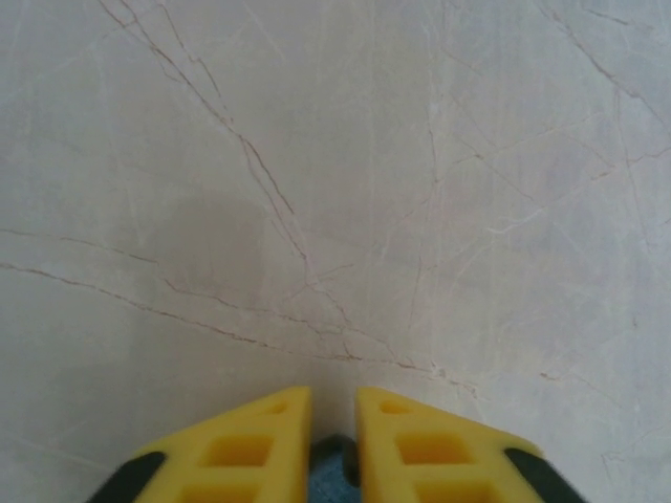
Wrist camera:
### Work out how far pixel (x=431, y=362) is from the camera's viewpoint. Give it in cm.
10.4 cm

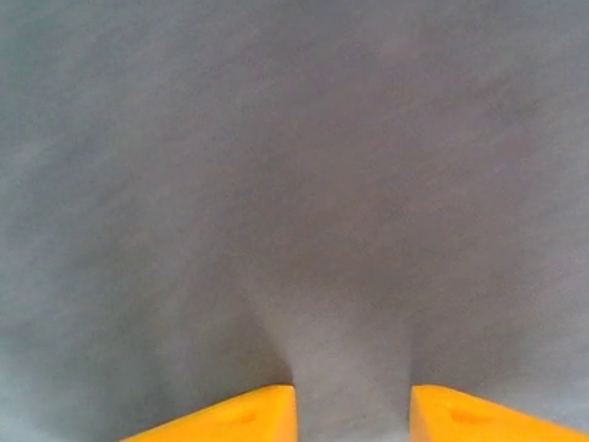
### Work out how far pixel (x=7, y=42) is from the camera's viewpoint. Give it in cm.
7.2 cm

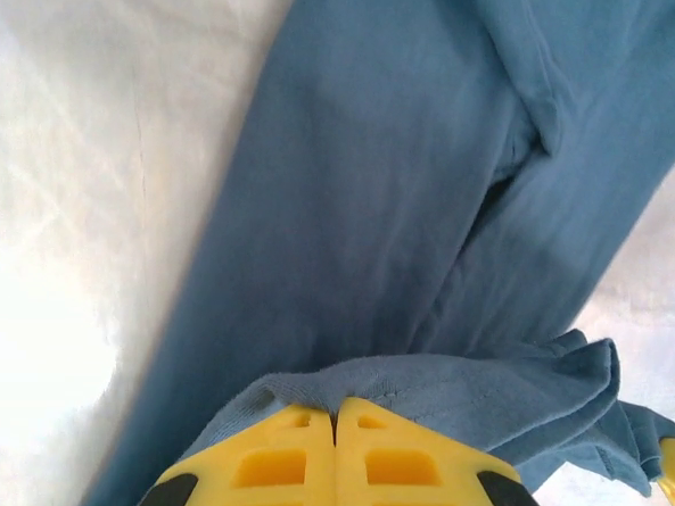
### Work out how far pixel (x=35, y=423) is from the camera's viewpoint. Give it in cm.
14.6 cm

